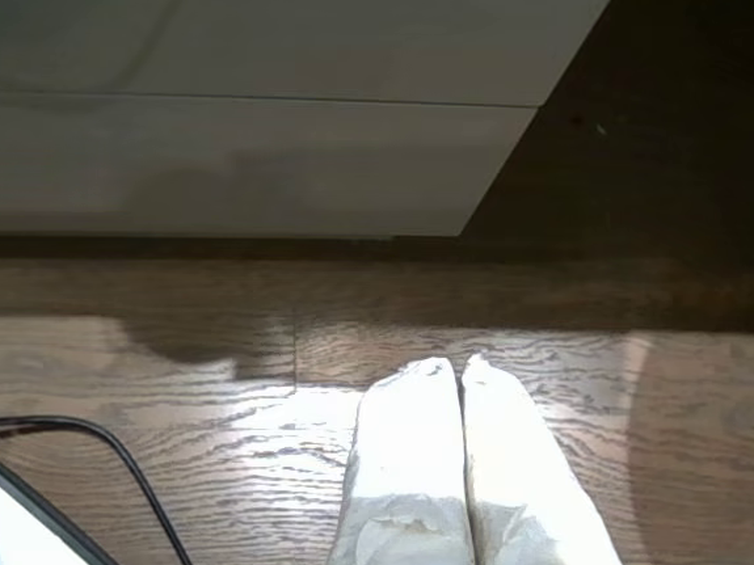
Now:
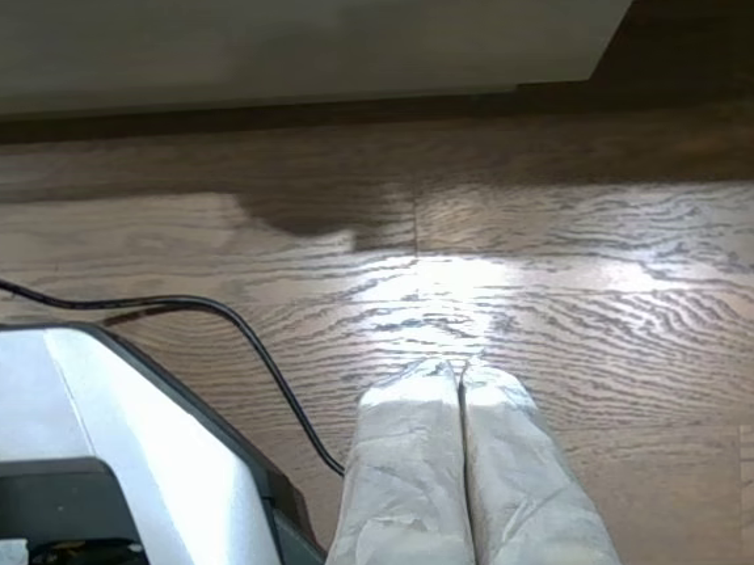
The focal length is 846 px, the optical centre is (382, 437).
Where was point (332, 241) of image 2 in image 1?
[213, 369]
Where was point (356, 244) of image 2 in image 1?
[236, 373]
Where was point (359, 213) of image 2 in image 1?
[242, 343]
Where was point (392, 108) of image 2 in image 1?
[277, 248]
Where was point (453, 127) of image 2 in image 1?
[333, 269]
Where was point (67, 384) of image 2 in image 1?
out of view
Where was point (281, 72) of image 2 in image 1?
[171, 211]
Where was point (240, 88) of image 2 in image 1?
[130, 222]
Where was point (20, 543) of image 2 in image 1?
out of view
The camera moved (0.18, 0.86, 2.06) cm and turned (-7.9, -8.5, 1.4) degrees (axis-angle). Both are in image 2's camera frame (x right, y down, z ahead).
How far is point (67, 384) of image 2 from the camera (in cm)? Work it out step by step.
Match in image 1: out of view, so can't triangulate
Depth by eye ~ 57.0 cm
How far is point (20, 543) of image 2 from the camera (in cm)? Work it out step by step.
Match in image 1: out of view, so can't triangulate
Depth by eye ~ 58.3 cm
